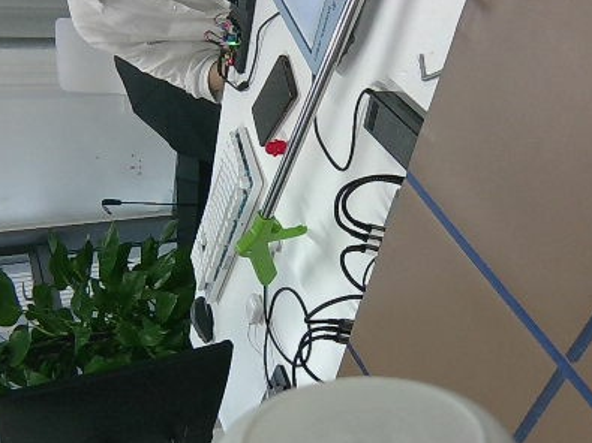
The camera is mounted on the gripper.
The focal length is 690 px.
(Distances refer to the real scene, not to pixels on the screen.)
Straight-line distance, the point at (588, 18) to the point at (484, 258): 8 in.
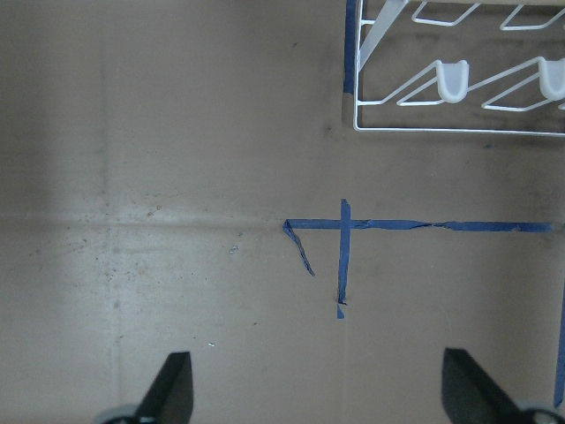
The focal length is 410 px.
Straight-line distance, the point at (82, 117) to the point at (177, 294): 8 in.
